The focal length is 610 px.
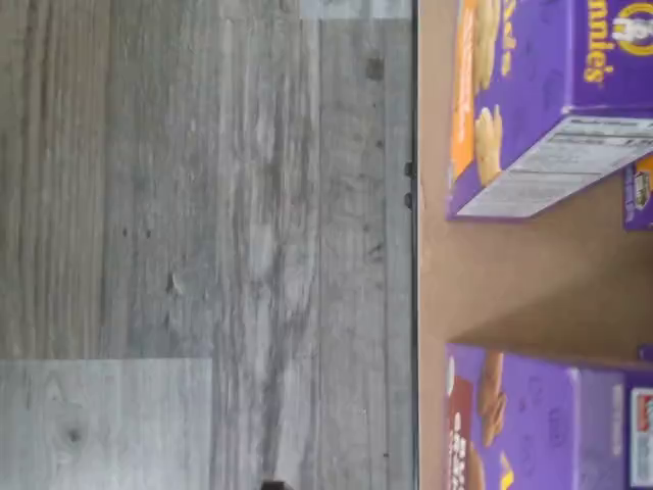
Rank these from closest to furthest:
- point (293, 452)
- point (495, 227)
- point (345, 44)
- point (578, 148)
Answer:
point (578, 148) → point (495, 227) → point (293, 452) → point (345, 44)

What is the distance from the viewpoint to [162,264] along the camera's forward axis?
0.441 meters

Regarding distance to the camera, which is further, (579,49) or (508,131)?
(508,131)

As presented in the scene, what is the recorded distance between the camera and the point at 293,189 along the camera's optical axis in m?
0.447

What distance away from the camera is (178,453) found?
42.9cm

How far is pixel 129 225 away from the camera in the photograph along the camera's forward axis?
445 mm

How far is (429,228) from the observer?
0.376 m

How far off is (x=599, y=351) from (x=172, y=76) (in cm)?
34.5

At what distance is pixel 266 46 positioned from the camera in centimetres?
45.7

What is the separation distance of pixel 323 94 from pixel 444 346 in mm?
207

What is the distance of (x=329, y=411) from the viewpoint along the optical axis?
432mm

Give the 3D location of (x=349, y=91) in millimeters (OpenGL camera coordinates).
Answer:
(10, 121, -454)

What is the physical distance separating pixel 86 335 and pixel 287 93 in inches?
8.87

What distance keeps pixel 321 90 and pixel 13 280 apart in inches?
10.23

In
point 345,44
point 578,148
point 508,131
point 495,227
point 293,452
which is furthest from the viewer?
point 345,44

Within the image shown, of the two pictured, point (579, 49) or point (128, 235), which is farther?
point (128, 235)

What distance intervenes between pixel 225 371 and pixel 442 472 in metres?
0.167

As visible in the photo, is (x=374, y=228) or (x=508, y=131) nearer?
(x=508, y=131)

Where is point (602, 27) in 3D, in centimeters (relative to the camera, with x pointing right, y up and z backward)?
(7.7, 6.6, -17.8)

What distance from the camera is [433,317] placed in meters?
0.370

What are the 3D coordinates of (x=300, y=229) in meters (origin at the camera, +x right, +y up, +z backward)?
(-0.025, 0.020, -0.444)

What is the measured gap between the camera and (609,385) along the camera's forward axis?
0.167 meters

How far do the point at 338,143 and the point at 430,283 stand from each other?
137 mm
